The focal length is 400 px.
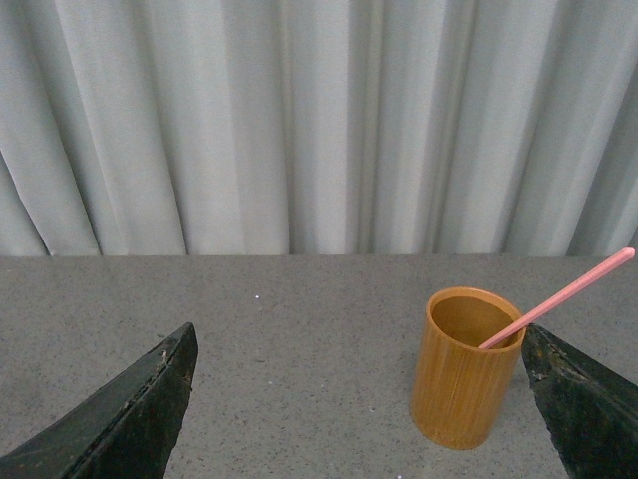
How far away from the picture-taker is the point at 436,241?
72.3 centimetres

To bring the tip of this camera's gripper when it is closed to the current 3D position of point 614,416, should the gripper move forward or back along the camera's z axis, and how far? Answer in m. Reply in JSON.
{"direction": "back", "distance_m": 0.028}

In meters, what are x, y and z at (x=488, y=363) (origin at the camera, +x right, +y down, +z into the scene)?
(0.133, 0.094, 0.310)

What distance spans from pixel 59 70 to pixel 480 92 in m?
0.589

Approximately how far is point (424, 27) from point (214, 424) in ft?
1.732

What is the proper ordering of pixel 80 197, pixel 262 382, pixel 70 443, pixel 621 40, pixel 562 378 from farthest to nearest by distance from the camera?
pixel 80 197, pixel 621 40, pixel 262 382, pixel 562 378, pixel 70 443

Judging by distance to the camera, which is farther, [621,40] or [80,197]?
[80,197]

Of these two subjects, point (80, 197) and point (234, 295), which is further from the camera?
point (80, 197)

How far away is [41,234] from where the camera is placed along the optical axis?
63.1 centimetres

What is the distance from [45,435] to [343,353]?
1.394 ft

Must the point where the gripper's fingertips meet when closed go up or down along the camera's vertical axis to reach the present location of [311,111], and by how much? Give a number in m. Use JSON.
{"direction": "up", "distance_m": 0.213}

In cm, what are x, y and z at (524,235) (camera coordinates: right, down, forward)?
(36.4, -1.6, 69.9)

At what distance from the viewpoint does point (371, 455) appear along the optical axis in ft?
1.191

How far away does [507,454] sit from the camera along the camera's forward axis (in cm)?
36.4

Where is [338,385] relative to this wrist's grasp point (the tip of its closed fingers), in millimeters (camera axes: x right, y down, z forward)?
(13, 131, 330)

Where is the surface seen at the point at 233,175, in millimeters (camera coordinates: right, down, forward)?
(-126, -102, 585)

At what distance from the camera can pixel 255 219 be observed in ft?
2.060

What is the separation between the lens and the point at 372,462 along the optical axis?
1.170 feet

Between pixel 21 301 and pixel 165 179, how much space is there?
10.36 inches

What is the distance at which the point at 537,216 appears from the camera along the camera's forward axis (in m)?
0.669

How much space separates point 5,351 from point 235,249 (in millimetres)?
327

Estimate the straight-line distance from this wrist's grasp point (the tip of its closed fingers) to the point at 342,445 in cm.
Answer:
31.8

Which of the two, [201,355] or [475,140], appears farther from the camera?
[475,140]

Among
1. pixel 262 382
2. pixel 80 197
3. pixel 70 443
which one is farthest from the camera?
pixel 80 197

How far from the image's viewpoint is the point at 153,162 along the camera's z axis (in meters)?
0.575

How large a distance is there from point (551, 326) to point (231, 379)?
0.408 m

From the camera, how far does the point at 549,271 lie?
2.037ft
